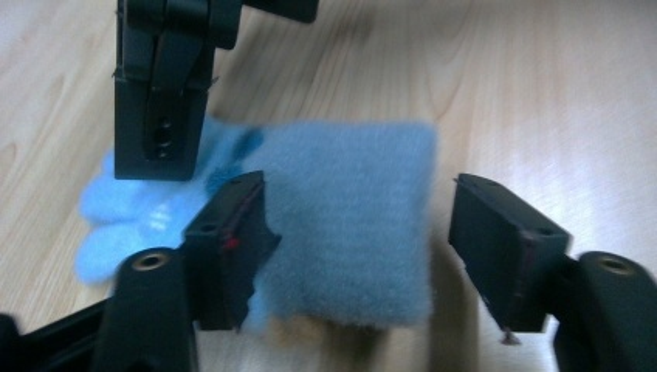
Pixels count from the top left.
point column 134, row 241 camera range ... 12.3 centimeters
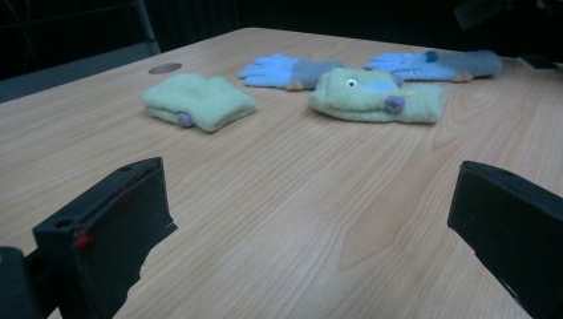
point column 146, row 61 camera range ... 47.8 centimeters
